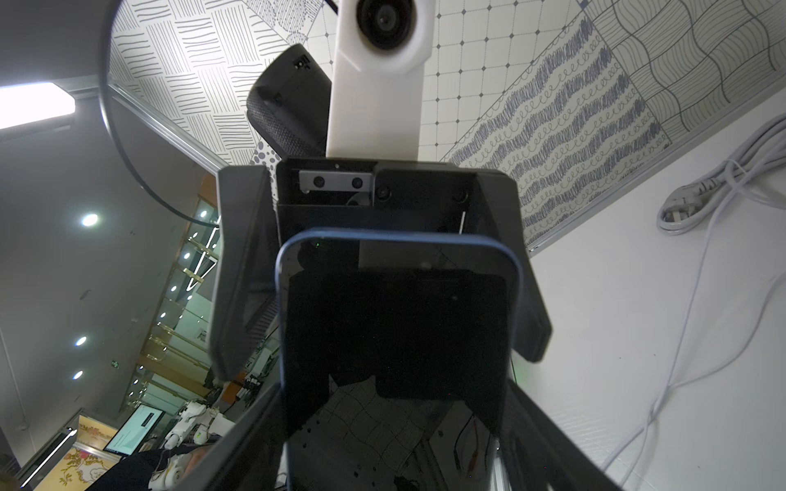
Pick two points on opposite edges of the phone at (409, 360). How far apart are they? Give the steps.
Real size ≈ 6.9 cm
Opposite edges: (280, 358), (509, 362)
Apparent size = √((509 - 280)² + (362 - 358)²) = 229 px
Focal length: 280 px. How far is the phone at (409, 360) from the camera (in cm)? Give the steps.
Distance from the camera = focal length × real size / apparent size = 280 × 6.9 / 229 = 8.4 cm
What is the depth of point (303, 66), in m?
0.185
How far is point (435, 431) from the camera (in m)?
0.086
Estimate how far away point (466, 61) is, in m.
0.494
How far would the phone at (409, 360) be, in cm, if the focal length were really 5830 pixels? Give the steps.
Distance from the camera = focal length × real size / apparent size = 5830 × 6.9 / 229 = 175.7 cm
